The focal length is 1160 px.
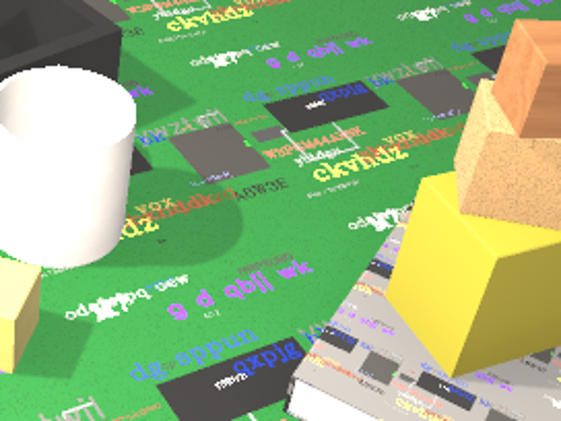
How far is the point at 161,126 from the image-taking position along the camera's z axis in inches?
33.69

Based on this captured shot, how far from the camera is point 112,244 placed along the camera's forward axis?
741 mm

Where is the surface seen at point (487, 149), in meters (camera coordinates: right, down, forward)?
(0.105, -0.031, 0.605)

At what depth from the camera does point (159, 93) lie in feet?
2.913

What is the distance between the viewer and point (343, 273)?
0.766 metres

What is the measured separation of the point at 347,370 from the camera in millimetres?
659

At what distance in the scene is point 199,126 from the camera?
0.864 meters

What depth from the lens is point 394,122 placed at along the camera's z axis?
91.1 centimetres

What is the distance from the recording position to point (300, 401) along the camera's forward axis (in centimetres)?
65.9
